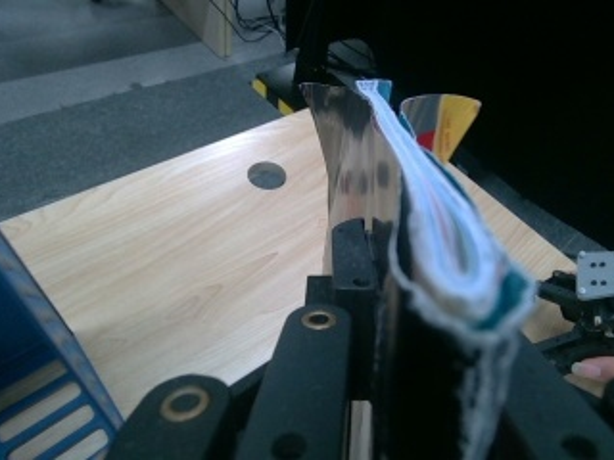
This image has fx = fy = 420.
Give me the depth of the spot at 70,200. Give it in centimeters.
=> The camera is 46.9cm from the spot at 70,200.
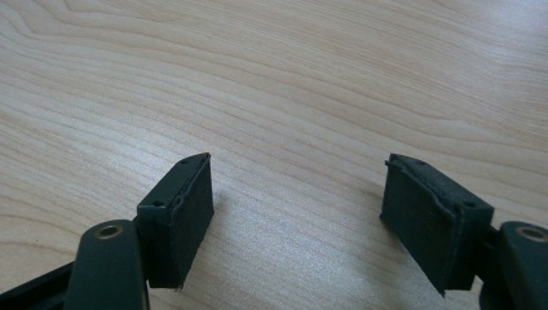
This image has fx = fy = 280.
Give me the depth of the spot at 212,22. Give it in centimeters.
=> The camera is 16.2cm from the spot at 212,22.
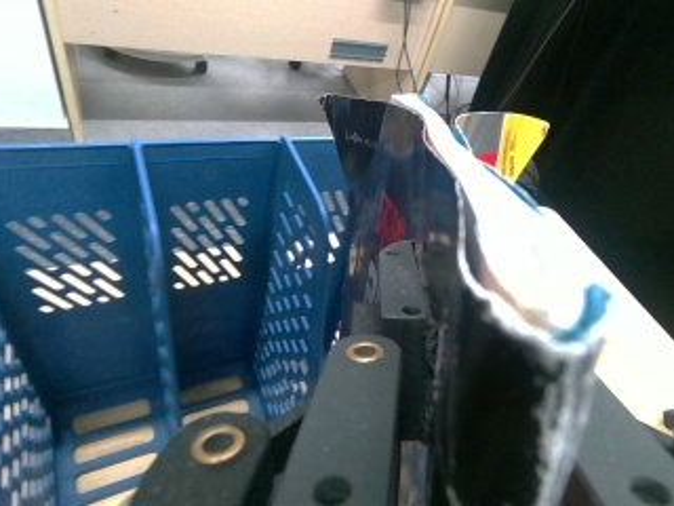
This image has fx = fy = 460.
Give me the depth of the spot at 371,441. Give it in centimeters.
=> The camera is 5.7cm from the spot at 371,441.
